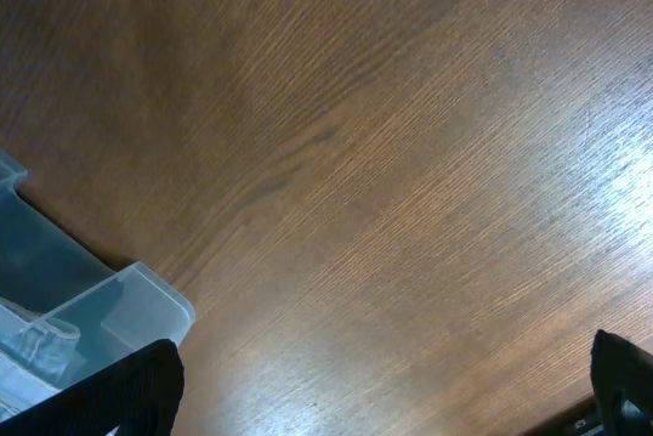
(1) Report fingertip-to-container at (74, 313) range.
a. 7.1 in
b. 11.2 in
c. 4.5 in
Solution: b
